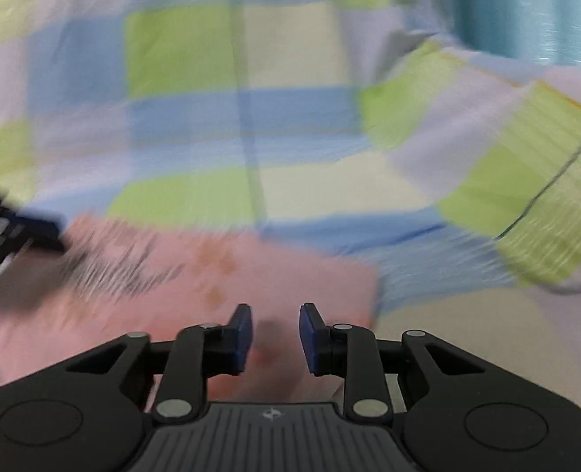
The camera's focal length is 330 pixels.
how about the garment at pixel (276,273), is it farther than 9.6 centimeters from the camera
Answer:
yes
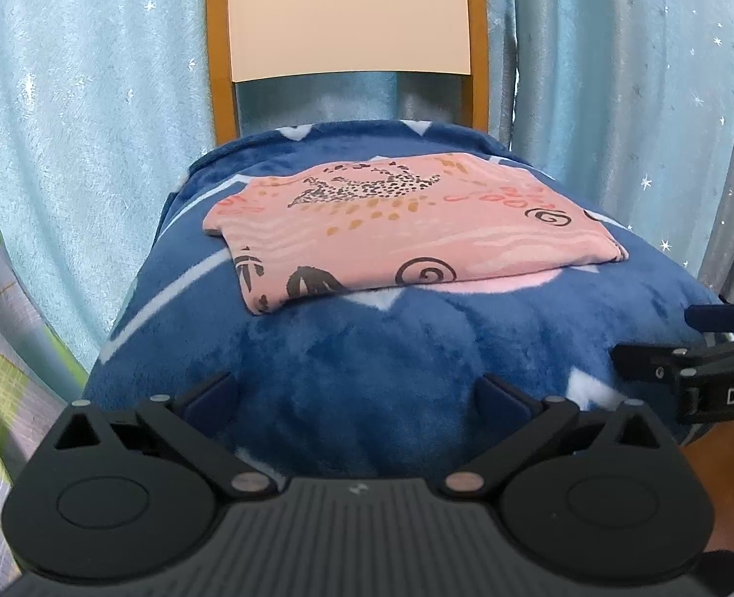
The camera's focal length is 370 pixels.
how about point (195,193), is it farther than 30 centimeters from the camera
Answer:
yes
